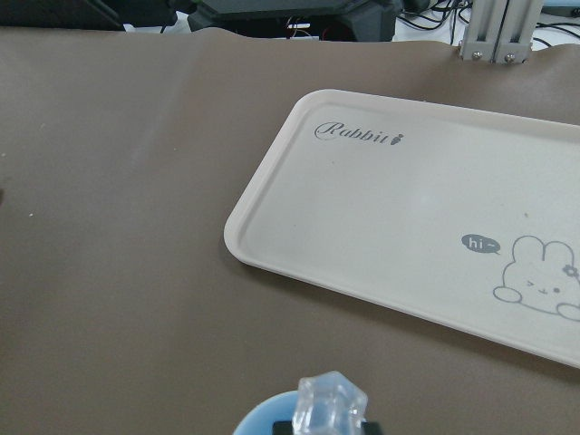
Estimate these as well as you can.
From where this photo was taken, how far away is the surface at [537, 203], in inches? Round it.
about 14in

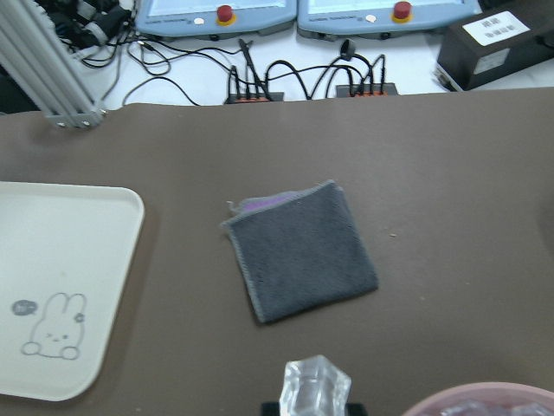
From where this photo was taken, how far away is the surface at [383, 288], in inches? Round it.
about 15in

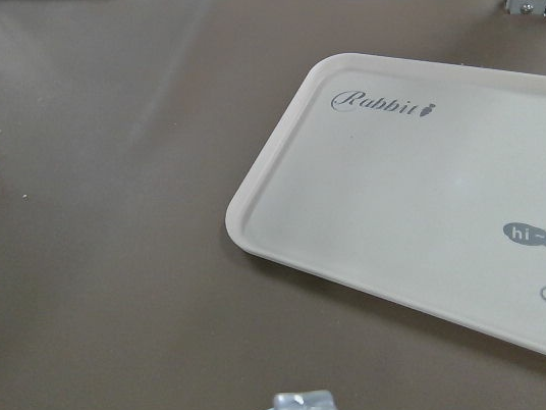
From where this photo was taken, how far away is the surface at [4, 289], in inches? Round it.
about 15in

